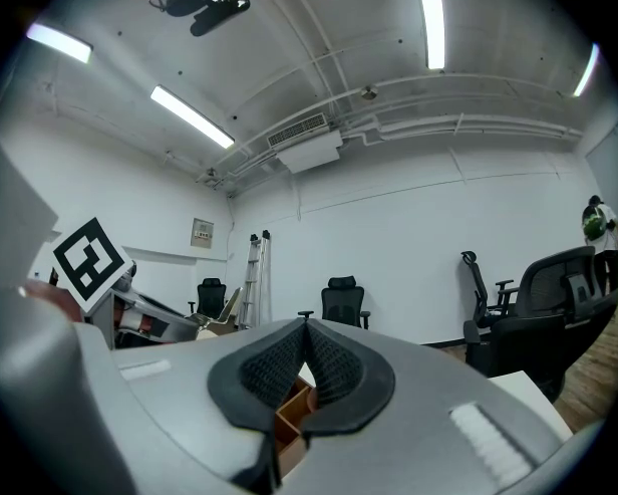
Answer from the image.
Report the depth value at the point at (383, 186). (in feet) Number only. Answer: 19.3
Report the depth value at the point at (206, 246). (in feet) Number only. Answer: 25.9
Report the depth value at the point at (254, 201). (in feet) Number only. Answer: 29.9
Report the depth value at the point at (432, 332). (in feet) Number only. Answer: 13.5
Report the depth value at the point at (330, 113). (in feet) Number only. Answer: 16.9
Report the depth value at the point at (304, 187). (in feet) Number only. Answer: 25.0
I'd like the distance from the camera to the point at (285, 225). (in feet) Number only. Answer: 25.3
